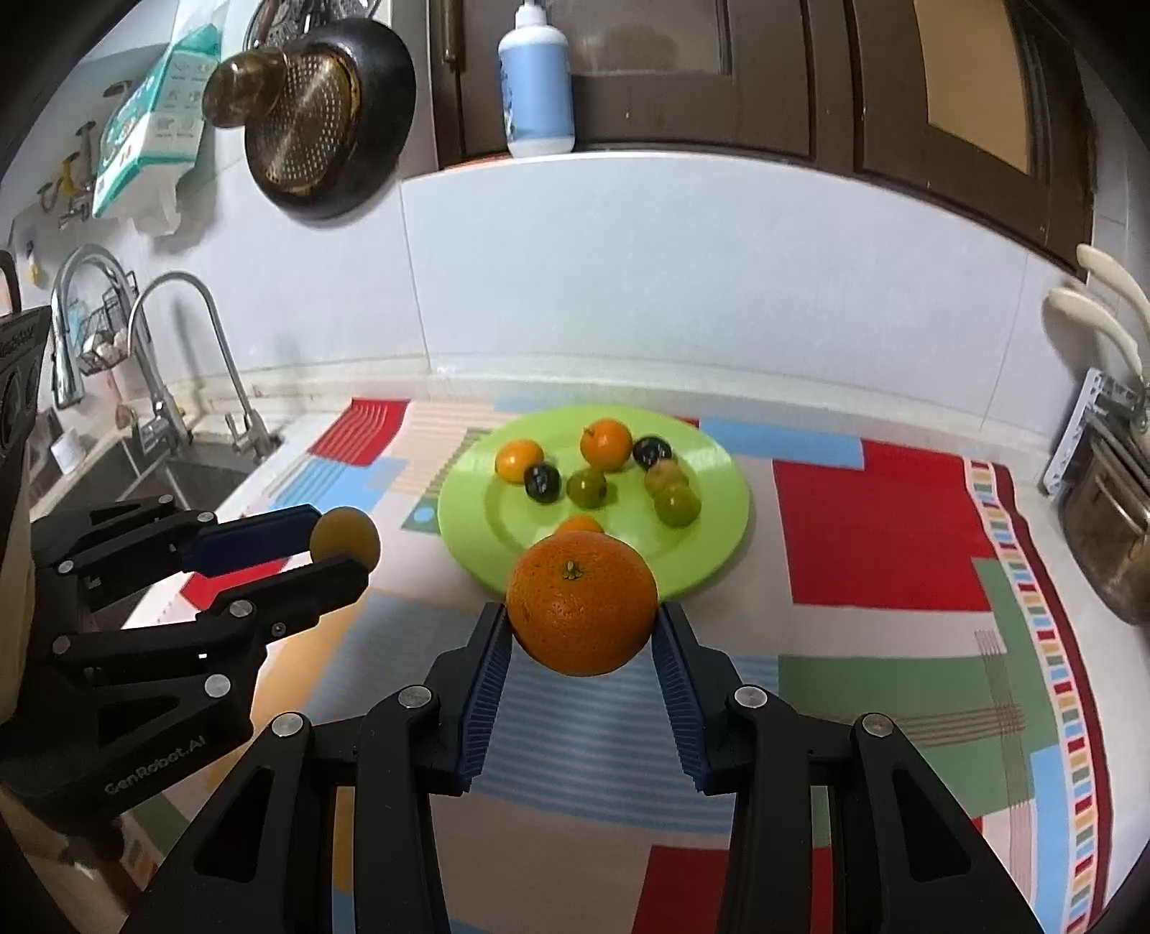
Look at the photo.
Measured horizontally, which side edge of the photo is a longer distance from the sink faucet: right or left? Answer in JSON.
=> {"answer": "right"}
An arrow in the image starts at the large orange at (583, 608) and ends at the sink faucet. Ignoring vertical movement, which way does it point, left or right? Answer in JSON.
=> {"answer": "left"}
Suppose the picture is drawn on a screen starting at its top row. Which shows up first, the sink faucet or the large orange at (583, 608)? Answer in JSON.
=> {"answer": "the sink faucet"}
Which border of the image, right or left, is nearer to the patterned cloth at (885, 532)? Answer in JSON.
=> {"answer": "right"}
If the camera may only move in a straight line, which of the large orange at (583, 608) or the sink faucet is the shorter trip to bump? Answer in JSON.
=> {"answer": "the large orange"}
Would the large orange at (583, 608) take up more of the picture if it were relocated to the sink faucet's position? Answer in JSON.
=> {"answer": "no"}
